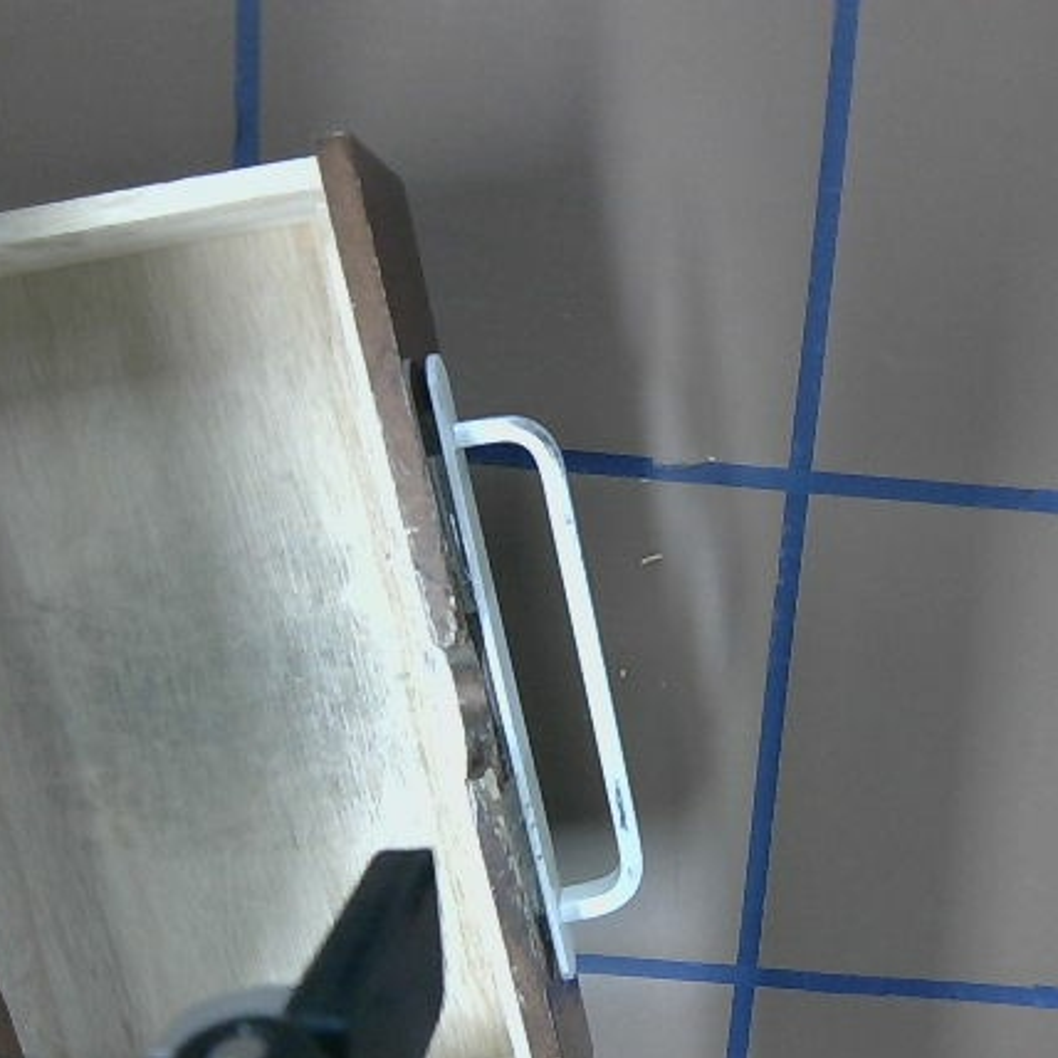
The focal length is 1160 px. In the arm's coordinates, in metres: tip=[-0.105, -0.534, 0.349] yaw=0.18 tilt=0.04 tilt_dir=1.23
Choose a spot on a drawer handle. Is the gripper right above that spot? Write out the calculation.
Drawer handle: pixel (587, 901)
Going straight down, the gripper lands at: (730, 541)
Offset right in the image ≈ -0.058 m
Offset up in the image ≈ -0.129 m
Image right, in the arm's axes = (cos(yaw), sin(yaw)) = (cos(0.18), sin(0.18)) = (0.984, 0.179)
Image up, in the arm's axes = (-sin(yaw), cos(yaw)) = (-0.179, 0.984)
Move = offset right × image right + offset up × image up = -0.058 × (0.984, 0.179) + (-0.129) × (-0.179, 0.984) = (-0.034, -0.137) m
New position = tip + move = (-0.105, -0.534) + (-0.034, -0.137) = (-0.139, -0.671) m
Length of the move = √((-0.034)² + (-0.137)²) = 0.141 m
Lined up (within 0.02 m)? 0.141 ≥ 0.02, so no
